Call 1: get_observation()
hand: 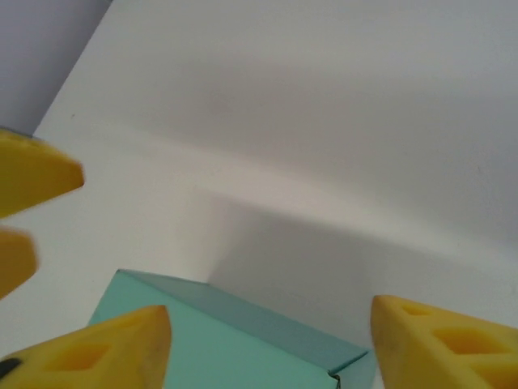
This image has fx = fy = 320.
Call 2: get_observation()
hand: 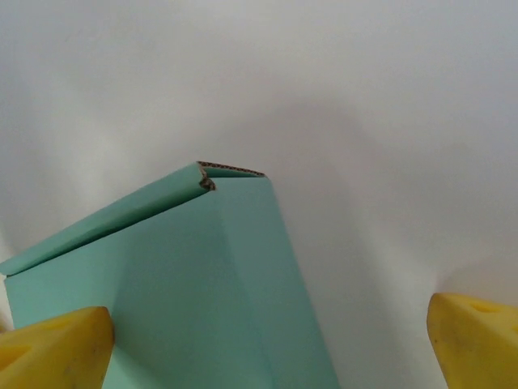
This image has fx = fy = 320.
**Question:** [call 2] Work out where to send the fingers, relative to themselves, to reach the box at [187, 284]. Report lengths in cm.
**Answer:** 2.0 cm left, 1.7 cm up, 0.6 cm back

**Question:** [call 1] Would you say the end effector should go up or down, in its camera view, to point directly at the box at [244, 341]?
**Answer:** down

